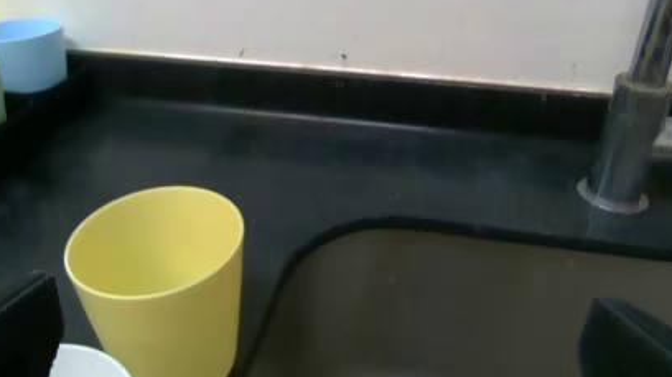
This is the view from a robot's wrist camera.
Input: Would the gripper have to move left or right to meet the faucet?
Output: right
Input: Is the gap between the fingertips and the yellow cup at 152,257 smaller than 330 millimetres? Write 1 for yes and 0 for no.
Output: 1
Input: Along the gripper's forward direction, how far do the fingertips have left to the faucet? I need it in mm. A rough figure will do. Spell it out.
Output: two hundred fifty millimetres
